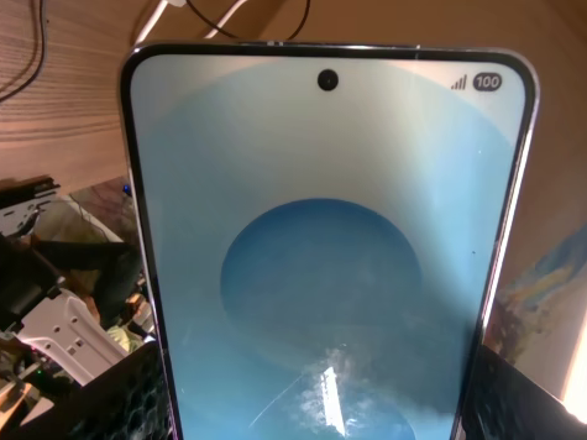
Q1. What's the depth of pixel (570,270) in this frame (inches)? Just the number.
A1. 83.3

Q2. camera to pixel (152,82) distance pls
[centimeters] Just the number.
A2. 7.0

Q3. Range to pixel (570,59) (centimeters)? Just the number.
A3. 73.1

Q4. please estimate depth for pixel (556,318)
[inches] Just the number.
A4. 83.1

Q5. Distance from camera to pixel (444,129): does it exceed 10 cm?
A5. no

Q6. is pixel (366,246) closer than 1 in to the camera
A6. no

